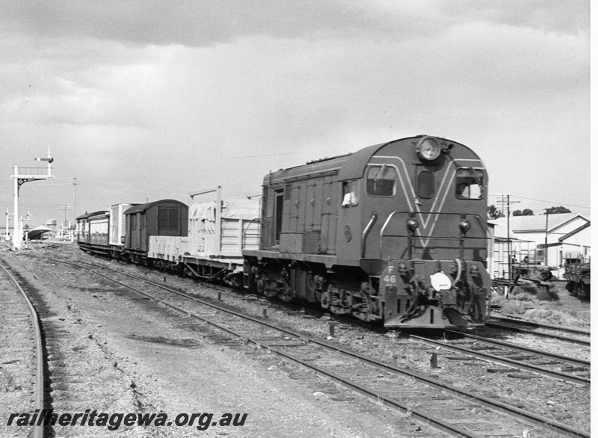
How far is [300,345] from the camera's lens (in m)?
11.0

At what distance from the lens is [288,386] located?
820cm

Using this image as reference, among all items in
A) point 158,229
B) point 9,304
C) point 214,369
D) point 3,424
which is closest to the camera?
point 3,424

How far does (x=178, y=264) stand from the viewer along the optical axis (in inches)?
1080

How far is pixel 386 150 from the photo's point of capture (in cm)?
1206

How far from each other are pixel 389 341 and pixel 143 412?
5877mm

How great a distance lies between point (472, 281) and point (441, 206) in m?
1.66

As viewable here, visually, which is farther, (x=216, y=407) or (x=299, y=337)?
(x=299, y=337)

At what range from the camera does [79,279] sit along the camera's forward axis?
26.5m

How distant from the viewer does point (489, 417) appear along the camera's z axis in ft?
22.2

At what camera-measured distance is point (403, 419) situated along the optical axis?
669 cm

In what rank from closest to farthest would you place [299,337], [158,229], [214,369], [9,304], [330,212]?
[214,369], [299,337], [330,212], [9,304], [158,229]

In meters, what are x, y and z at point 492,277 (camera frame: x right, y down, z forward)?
(9.40, 2.84, 29.89)

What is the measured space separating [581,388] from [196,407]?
503 cm

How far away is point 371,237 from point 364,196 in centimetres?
81

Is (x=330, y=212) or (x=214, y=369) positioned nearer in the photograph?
(x=214, y=369)

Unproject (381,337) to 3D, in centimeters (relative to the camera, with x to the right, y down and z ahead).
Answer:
(159, 228, 1187)

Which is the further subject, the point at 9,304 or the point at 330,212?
the point at 9,304

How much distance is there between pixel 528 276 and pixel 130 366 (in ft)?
95.5

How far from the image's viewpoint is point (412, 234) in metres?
11.8

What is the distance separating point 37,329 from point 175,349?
2.90m

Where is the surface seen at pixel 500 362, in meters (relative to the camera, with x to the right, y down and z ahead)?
(3.17, 2.26, 9.70)

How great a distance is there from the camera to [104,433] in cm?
595
